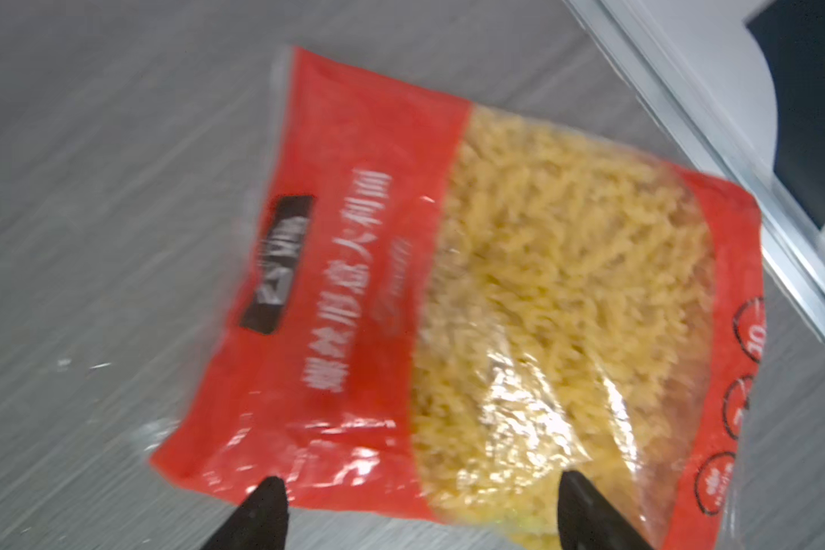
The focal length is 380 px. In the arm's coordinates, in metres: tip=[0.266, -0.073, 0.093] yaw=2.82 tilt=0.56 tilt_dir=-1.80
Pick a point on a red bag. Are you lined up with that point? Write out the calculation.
Red bag: pixel (465, 291)
Where the gripper would land: (428, 433)
Gap right in the image ≈ 0.014 m
Gap up in the image ≈ 0.047 m
Image right, in the arm's axes = (cos(yaw), sin(yaw)) = (cos(2.82), sin(2.82)) = (-0.949, 0.316)
Image up, in the arm's axes = (-sin(yaw), cos(yaw)) = (-0.316, -0.949)
Move = gap right × image right + gap up × image up = 0.014 × (-0.949, 0.316) + 0.047 × (-0.316, -0.949) = (-0.028, -0.040) m
Goal = tip + move = (0.266, -0.073) + (-0.028, -0.040) = (0.238, -0.113) m
Distance to move = √((-0.028)² + (-0.040)²) = 0.049 m
Lined up (within 0.02 m)? 0.049 ≥ 0.02, so no
